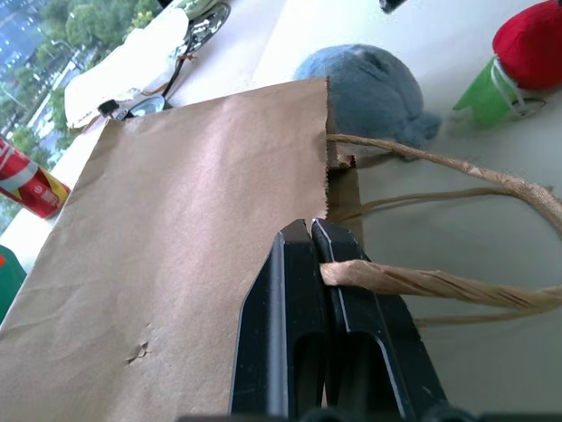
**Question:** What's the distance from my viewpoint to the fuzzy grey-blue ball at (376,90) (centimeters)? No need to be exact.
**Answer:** about 21 cm

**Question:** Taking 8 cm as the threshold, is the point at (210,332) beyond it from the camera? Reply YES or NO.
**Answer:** YES

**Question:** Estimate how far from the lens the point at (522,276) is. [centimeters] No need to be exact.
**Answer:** about 15 cm

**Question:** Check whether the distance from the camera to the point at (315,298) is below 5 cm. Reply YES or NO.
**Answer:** NO

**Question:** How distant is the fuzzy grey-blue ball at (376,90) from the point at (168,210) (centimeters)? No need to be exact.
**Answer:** about 13 cm

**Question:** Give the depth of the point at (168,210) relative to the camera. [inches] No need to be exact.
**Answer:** about 7 in

